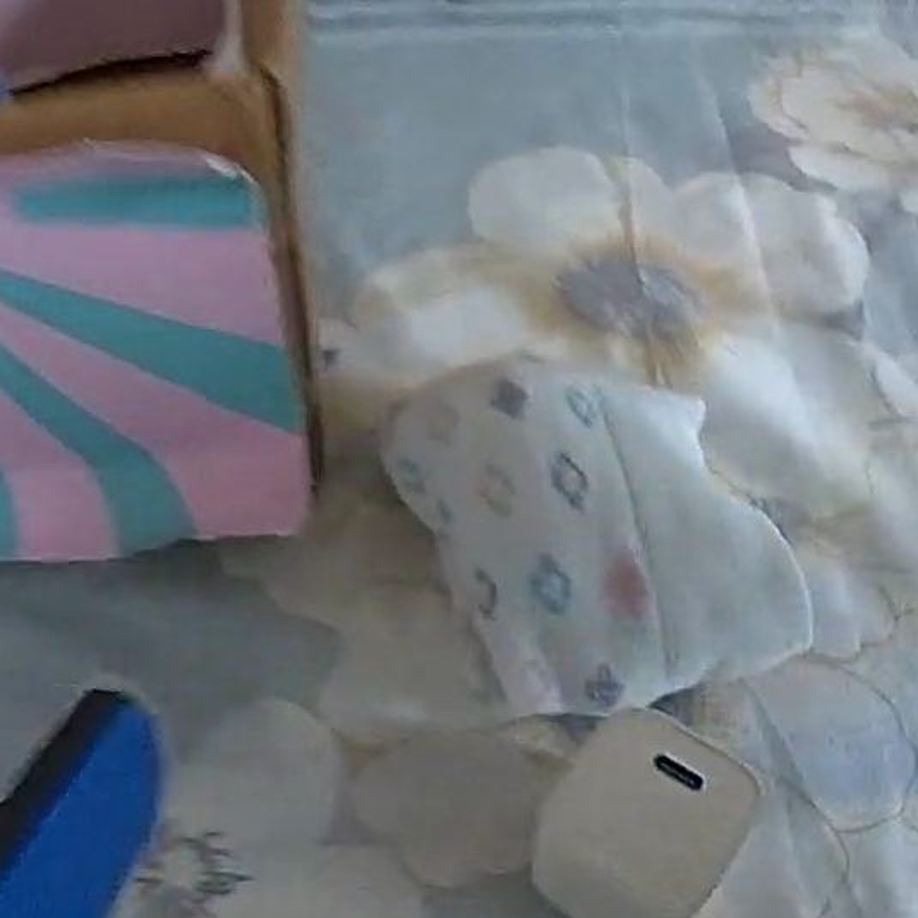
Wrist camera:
Q: Would the right arm have the shorter reach to the white charger cube seen at (651, 846), if arms stood at the photo's left and right edges?
A: yes
Q: Pushing the white charger cube seen at (651, 846) from its left side in the image, would it travel toward the middle or the edge of the photo?
A: the edge
